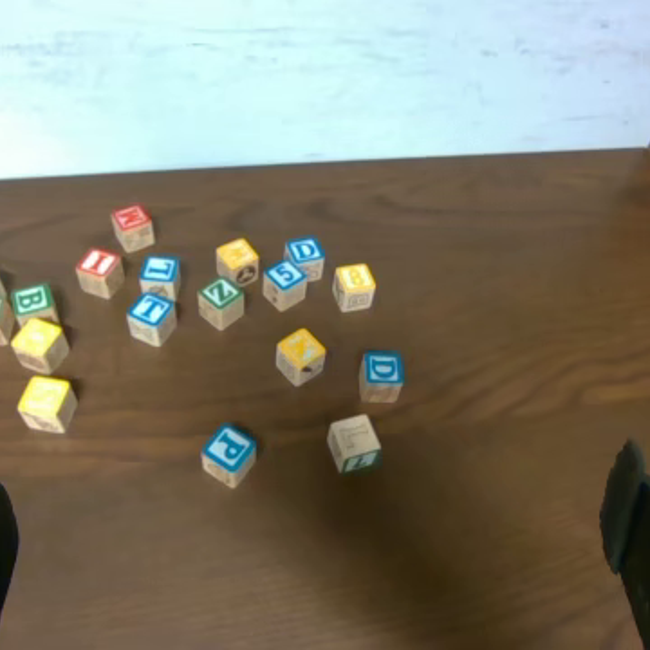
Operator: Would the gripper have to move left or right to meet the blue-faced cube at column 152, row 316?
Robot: Left
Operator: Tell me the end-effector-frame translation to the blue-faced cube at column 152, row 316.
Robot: Left: 13.0 cm, then down: 12.8 cm, then forward: 37.4 cm
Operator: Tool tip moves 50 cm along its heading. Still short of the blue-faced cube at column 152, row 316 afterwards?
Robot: Nope
